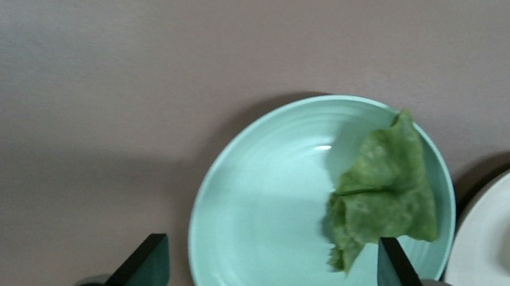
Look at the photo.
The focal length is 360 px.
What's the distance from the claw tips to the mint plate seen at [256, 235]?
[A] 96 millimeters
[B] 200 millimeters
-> A
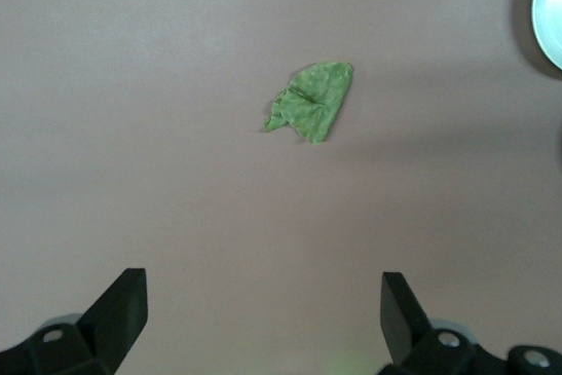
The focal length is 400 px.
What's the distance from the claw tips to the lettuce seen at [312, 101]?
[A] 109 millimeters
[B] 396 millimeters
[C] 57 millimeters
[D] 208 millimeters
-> B
